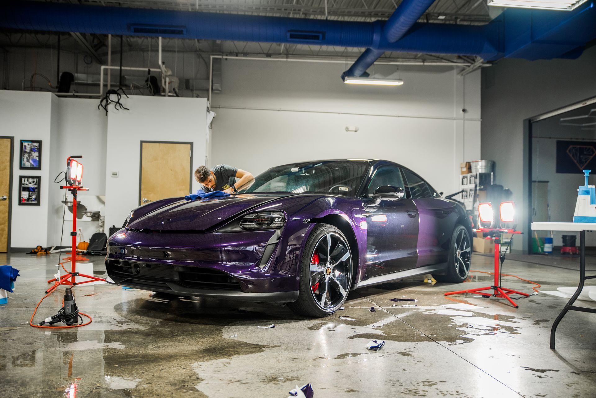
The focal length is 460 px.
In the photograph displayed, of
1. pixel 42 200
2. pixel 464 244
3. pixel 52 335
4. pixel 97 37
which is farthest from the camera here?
pixel 97 37

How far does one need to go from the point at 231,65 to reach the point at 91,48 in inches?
143

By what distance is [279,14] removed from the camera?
11.1 metres

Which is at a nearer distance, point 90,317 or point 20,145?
point 90,317

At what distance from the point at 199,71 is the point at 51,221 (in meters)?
5.62

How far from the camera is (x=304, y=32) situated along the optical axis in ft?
27.7

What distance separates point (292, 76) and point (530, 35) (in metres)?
6.54

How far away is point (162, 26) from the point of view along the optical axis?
823 centimetres

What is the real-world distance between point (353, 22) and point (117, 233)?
273 inches

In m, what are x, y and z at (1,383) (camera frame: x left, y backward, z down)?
(1.21, -1.87, 0.75)

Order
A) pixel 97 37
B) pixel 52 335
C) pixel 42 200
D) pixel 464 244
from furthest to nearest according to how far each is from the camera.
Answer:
pixel 97 37 > pixel 42 200 > pixel 464 244 > pixel 52 335

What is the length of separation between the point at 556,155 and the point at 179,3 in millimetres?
10193

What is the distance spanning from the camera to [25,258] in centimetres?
793

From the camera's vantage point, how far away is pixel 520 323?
3211 mm

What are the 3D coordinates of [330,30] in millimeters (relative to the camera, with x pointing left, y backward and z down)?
(-612, -8539, -3149)

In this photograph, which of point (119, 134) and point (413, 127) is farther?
point (413, 127)

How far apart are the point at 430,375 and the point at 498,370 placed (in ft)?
1.20

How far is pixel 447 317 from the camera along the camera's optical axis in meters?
3.37

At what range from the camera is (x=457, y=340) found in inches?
106

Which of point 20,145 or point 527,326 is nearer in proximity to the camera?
point 527,326

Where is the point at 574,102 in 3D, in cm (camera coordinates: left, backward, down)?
(-572, -947, -199)

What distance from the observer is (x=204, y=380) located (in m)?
1.97

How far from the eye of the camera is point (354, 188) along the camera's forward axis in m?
3.80
